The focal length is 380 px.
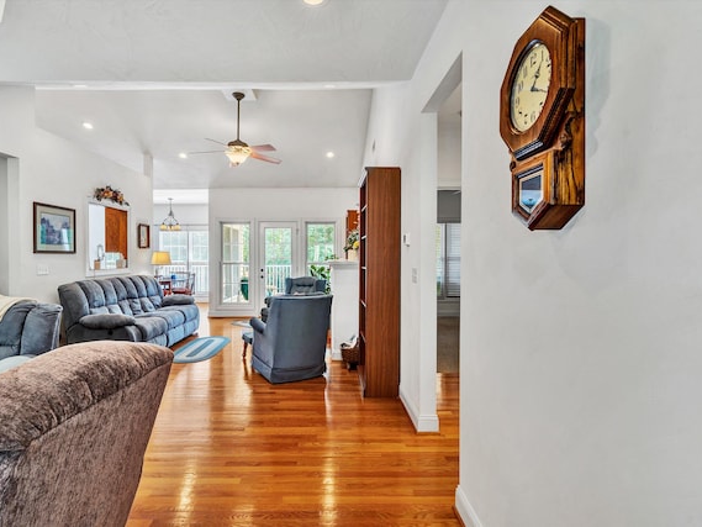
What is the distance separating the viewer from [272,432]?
2.70m

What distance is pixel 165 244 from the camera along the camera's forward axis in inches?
425

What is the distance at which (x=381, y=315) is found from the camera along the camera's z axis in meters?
3.33

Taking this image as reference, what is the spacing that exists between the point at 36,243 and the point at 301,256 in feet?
15.1

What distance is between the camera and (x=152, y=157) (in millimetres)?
6688

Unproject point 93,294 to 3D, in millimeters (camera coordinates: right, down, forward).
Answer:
(-3134, 374, 4491)

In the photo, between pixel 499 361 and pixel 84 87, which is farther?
pixel 84 87

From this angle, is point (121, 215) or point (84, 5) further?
point (121, 215)

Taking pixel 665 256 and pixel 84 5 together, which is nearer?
pixel 665 256

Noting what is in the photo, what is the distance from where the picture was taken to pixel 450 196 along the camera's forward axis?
6.02 m

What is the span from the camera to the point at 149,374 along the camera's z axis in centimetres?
105

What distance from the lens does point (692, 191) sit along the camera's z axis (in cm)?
68

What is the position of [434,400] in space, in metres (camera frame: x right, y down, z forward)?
(0.60, 0.99, 2.73)

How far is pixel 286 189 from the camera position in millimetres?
7956

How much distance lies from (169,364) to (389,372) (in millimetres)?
2462

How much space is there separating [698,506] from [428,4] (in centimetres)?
244

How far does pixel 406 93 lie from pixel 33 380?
10.6 ft

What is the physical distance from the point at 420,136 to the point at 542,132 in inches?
72.6

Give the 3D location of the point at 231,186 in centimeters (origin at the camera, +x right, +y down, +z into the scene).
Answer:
(-252, -161, 784)

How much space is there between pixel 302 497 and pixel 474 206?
1725 millimetres

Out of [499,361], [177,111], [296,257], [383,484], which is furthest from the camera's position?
[296,257]

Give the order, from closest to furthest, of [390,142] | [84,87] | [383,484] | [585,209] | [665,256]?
[665,256]
[585,209]
[383,484]
[84,87]
[390,142]

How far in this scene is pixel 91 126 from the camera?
5554mm
